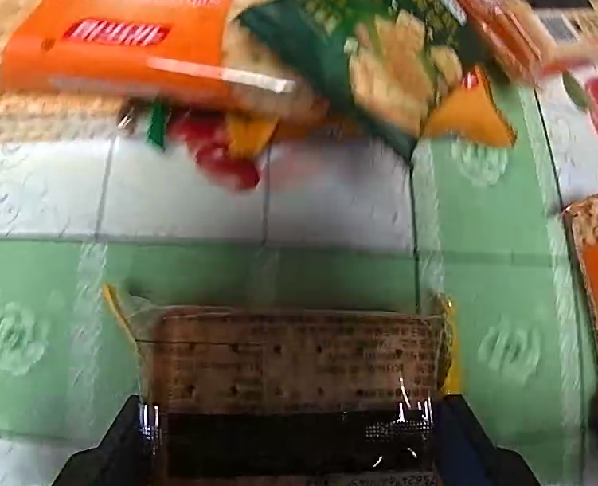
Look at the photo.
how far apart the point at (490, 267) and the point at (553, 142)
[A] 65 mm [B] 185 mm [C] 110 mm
[A]

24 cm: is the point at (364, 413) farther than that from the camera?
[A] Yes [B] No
[B]

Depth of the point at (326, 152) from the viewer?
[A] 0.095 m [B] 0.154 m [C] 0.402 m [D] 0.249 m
[B]

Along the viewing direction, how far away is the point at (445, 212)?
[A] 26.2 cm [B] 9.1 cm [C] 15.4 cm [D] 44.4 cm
[C]

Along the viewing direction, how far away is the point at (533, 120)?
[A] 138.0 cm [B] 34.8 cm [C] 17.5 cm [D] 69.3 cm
[C]

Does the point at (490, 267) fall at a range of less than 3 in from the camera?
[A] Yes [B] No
[B]

